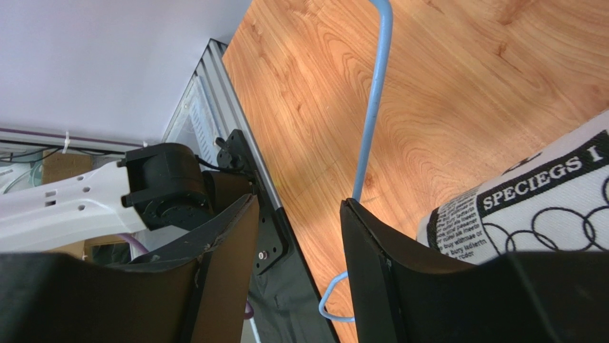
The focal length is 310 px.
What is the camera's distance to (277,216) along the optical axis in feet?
1.216

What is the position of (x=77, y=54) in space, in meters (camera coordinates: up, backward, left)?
(0.184, -0.481, 0.353)

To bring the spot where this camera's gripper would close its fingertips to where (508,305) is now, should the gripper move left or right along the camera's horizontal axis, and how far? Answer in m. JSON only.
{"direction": "right", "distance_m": 0.023}

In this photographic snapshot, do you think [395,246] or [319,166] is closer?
[395,246]

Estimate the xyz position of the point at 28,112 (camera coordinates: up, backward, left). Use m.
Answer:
(0.100, -0.524, 0.470)

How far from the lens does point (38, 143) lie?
549 millimetres

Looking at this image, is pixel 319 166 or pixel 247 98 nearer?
pixel 319 166

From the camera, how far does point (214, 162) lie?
19.44 inches

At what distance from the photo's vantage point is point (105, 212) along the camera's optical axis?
28.2 cm

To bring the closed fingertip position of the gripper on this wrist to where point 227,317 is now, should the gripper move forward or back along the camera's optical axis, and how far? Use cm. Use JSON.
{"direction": "back", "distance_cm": 5.8}

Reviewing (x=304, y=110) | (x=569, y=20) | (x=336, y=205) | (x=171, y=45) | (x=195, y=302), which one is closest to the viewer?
(x=195, y=302)

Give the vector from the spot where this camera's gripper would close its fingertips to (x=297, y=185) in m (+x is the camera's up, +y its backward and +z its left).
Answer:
(0.000, -0.205, 0.003)

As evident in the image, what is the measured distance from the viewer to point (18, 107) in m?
0.513

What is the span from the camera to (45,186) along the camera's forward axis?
286 millimetres

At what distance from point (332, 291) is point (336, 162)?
12.9cm

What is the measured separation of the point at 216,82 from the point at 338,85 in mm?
276

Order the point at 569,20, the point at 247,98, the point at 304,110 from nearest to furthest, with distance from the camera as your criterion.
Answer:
the point at 569,20, the point at 304,110, the point at 247,98

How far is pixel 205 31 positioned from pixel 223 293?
548 millimetres

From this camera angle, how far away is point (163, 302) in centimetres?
5.2

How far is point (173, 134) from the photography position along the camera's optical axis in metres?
0.633

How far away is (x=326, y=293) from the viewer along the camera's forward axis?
307mm

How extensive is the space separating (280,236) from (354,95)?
0.581 feet

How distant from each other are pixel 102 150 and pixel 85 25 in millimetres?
256

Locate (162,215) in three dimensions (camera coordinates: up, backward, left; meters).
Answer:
(-0.045, -0.302, 0.136)

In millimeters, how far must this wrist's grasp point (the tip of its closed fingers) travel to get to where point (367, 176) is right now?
150

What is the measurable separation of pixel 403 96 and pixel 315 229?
0.525ft

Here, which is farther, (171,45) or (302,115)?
(171,45)
